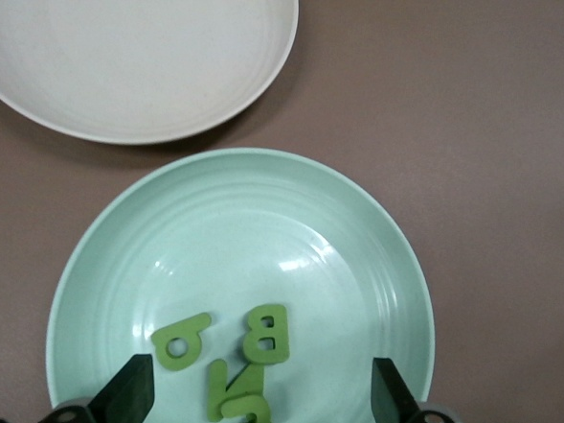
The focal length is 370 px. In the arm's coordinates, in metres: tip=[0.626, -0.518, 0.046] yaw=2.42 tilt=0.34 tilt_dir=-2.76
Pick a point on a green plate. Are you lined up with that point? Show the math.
Green plate: pixel (378, 241)
Spot straight below the gripper: (257, 365)
Gap right in the picture: about 0.071 m
Gap up in the picture: about 0.066 m
Picture right, in the arm's axes = (cos(yaw), sin(yaw)) = (cos(2.42), sin(2.42)) = (-0.751, 0.661)
Picture up, in the arm's axes = (-sin(yaw), cos(yaw)) = (-0.661, -0.751)
Move = gap right * picture right + gap up * picture up = 0.071 * (-0.751, 0.661) + 0.066 * (-0.661, -0.751) = (-0.097, -0.003) m
Goal = tip + move = (0.626, -0.518) + (-0.097, -0.003) = (0.529, -0.521) m
Length of the move = sqrt((-0.097)^2 + (-0.003)^2) = 0.097 m
Lined up (within 0.02 m)? 0.097 >= 0.02, so no
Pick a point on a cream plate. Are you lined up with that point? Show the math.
Cream plate: pixel (129, 67)
Spot straight below the gripper: (257, 365)
Gap right in the picture: about -0.079 m
Gap up in the picture: about 0.178 m
Picture right, in the arm's axes = (cos(yaw), sin(yaw)) = (cos(2.42), sin(2.42)) = (-0.751, 0.661)
Picture up, in the arm's axes = (-sin(yaw), cos(yaw)) = (-0.661, -0.751)
Move = gap right * picture right + gap up * picture up = -0.079 * (-0.751, 0.661) + 0.178 * (-0.661, -0.751) = (-0.058, -0.186) m
Goal = tip + move = (0.626, -0.518) + (-0.058, -0.186) = (0.568, -0.704) m
Length of the move = sqrt((-0.058)^2 + (-0.186)^2) = 0.195 m
Lined up (within 0.02 m)? 0.195 >= 0.02, so no
